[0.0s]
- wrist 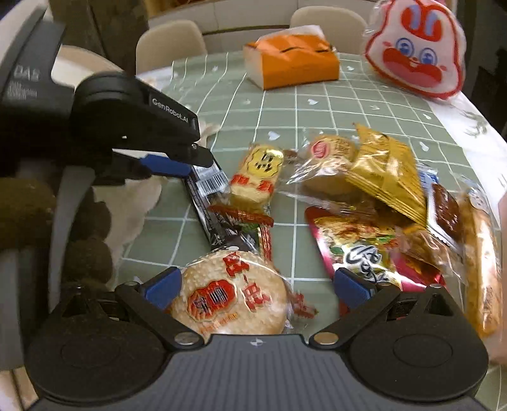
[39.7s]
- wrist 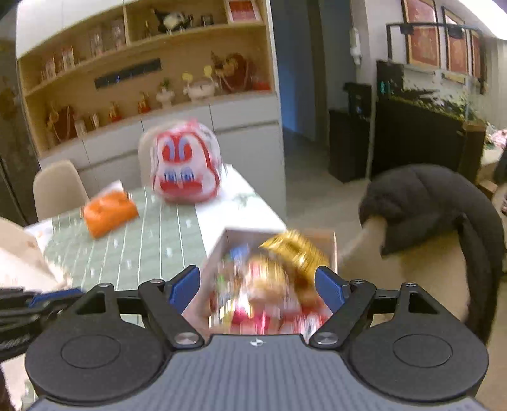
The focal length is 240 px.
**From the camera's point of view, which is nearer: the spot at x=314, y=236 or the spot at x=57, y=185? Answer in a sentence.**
When the spot at x=314, y=236 and the spot at x=57, y=185 are compared by distance to the camera, the closer is the spot at x=314, y=236.

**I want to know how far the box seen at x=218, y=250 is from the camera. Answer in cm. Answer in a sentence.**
The camera sees the box seen at x=218, y=250 at a depth of 38.9 centimetres.

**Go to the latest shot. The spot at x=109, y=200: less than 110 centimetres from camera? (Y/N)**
Y

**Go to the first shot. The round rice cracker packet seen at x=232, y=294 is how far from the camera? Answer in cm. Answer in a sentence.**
The camera sees the round rice cracker packet seen at x=232, y=294 at a depth of 14.4 centimetres.

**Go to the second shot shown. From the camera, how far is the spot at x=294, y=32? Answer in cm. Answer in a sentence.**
The spot at x=294, y=32 sits 244.4 centimetres from the camera.

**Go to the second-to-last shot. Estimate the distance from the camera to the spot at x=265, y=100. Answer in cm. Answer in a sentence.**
The spot at x=265, y=100 lies at roughly 33.3 centimetres from the camera.

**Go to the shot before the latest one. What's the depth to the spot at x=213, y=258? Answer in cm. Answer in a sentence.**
The spot at x=213, y=258 lies at roughly 15.9 centimetres from the camera.

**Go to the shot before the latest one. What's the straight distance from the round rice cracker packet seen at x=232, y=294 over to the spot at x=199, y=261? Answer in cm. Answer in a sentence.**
The spot at x=199, y=261 lies at a distance from the round rice cracker packet seen at x=232, y=294 of about 3.3 centimetres.

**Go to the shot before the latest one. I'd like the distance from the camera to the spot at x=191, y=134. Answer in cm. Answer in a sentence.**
The range from the camera to the spot at x=191, y=134 is 14.3 centimetres.

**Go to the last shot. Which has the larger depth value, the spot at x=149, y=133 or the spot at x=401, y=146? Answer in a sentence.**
For the spot at x=149, y=133 versus the spot at x=401, y=146, the deeper object is the spot at x=401, y=146.

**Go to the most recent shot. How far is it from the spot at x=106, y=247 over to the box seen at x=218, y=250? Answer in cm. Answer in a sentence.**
The straight-line distance between the spot at x=106, y=247 and the box seen at x=218, y=250 is 33.5 centimetres.

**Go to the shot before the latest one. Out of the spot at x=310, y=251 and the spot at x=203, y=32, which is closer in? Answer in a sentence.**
Comparing the spot at x=310, y=251 and the spot at x=203, y=32, the smaller distance from the camera belongs to the spot at x=310, y=251.

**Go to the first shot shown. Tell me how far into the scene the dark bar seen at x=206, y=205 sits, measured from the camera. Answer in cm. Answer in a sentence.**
Seen from the camera, the dark bar seen at x=206, y=205 lies at a depth of 20.6 centimetres.

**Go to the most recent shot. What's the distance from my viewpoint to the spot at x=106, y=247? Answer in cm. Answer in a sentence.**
Looking through the camera, the spot at x=106, y=247 is about 50.3 centimetres away.

